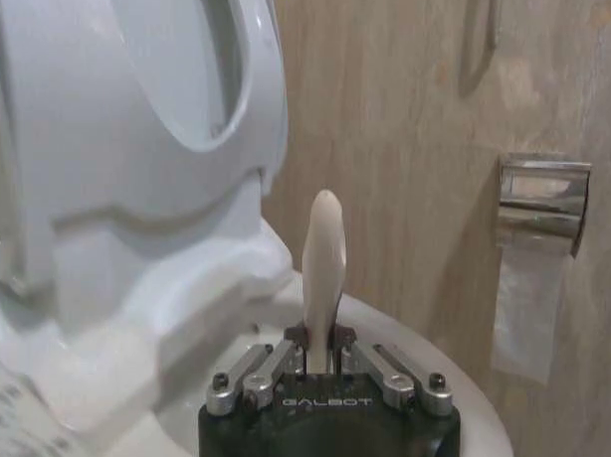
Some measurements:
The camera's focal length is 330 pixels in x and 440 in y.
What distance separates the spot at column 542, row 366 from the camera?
64.4 cm.
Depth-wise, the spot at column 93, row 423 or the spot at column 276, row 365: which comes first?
The spot at column 276, row 365.
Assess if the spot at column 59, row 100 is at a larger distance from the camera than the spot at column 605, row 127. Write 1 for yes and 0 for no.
0
